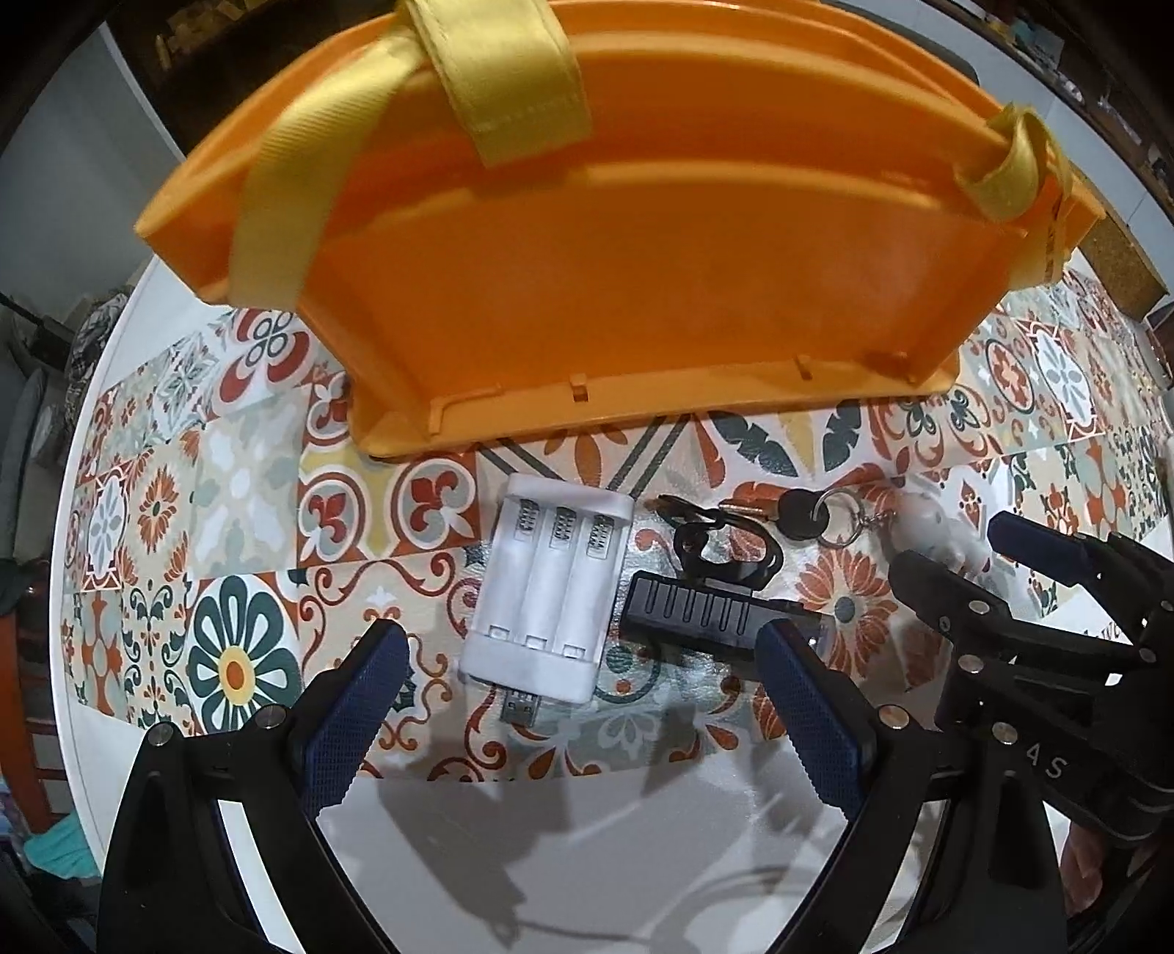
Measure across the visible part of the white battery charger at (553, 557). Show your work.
Real size: about 7.5 cm
Opposite edges: (523, 693), (571, 483)
Size in the image = sqrt((571 - 523)^2 + (693 - 483)^2) = 215 px
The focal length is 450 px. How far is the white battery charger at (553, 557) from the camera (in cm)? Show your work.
Distance = focal length * real size / size in the image = 450 * 7.5 / 215 = 15.7 cm
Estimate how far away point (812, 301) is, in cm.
12.9
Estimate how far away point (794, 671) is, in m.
0.088
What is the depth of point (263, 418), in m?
0.203
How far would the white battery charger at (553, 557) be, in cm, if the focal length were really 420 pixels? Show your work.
Distance = focal length * real size / size in the image = 420 * 7.5 / 215 = 14.7 cm
